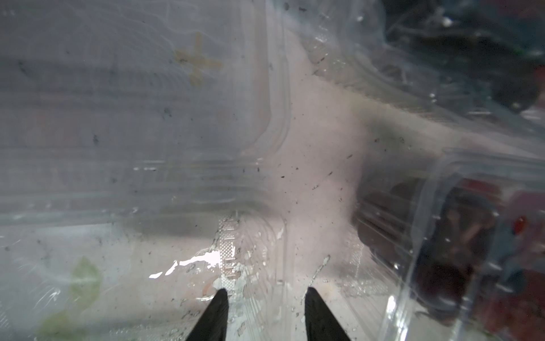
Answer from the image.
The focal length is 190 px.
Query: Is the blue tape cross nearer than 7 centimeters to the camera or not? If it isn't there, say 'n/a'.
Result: n/a
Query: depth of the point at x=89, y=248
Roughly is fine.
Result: approximately 11 centimeters
